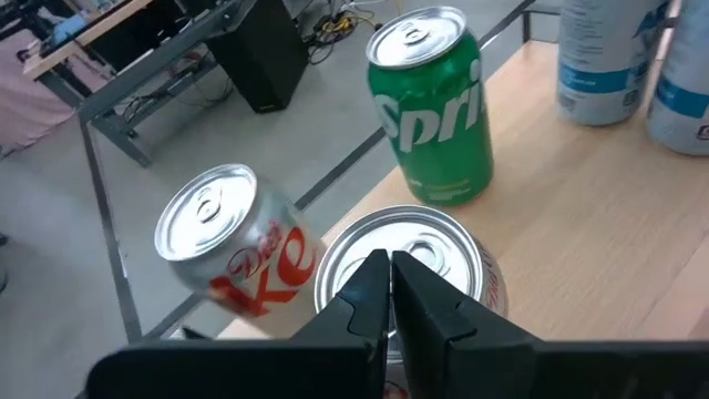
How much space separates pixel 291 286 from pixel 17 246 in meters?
3.245

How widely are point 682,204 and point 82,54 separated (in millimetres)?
2968

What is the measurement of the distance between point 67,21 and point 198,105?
0.860 meters

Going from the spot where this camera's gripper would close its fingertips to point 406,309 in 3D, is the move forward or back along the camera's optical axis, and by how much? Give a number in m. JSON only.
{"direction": "back", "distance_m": 0.025}

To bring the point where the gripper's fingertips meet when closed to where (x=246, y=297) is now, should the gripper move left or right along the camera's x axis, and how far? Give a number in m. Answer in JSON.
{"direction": "left", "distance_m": 0.062}

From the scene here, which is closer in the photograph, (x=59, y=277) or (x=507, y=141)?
(x=507, y=141)

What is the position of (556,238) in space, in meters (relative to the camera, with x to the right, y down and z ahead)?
(0.125, 0.023, 0.224)

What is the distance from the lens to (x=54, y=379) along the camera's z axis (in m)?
1.615

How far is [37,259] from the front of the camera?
7.418 ft

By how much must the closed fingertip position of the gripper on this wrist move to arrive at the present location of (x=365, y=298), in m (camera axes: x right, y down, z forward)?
(-0.009, 0.000, -0.037)

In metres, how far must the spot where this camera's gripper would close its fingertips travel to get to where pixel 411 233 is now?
0.023

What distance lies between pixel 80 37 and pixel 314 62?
133.0 centimetres

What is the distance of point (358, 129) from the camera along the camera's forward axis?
1910mm

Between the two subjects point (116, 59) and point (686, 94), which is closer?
point (686, 94)

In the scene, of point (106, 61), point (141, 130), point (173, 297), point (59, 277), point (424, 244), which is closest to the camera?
point (424, 244)

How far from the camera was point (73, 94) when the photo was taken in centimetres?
210.6

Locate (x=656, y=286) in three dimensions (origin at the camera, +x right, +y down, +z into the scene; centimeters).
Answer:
(16.0, 4.5, 19.0)

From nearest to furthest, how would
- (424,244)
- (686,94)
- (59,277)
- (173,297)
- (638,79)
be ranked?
(424,244), (686,94), (638,79), (173,297), (59,277)

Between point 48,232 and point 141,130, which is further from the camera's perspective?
point 141,130

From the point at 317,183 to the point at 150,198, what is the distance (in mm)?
1179

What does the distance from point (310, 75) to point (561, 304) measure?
241.9 centimetres

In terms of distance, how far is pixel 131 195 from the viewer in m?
2.319

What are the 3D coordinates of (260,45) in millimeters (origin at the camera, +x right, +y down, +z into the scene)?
(-554, -897, 2046)

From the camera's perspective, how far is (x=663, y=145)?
234mm

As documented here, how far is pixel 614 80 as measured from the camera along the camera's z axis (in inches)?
8.86

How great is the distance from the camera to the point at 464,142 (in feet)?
0.700

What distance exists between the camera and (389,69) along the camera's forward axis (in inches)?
7.33
